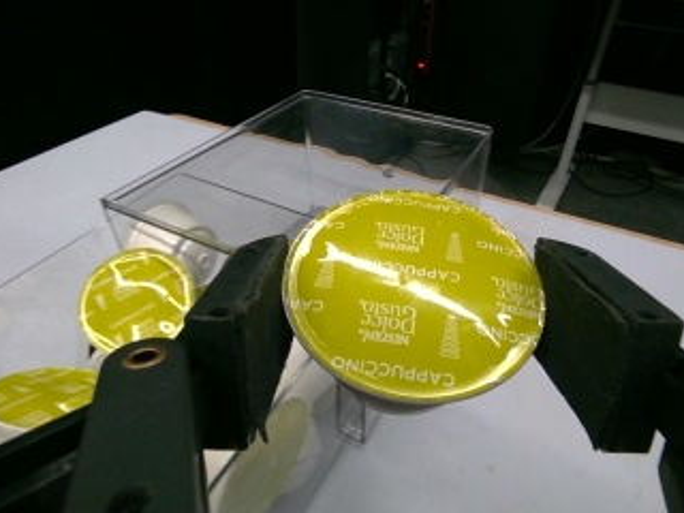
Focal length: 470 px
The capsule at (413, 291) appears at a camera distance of 8.7 cm.
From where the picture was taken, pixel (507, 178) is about 172.5 cm away.
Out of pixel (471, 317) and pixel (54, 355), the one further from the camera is pixel (54, 355).
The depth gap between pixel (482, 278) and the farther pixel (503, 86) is 138.8 cm.
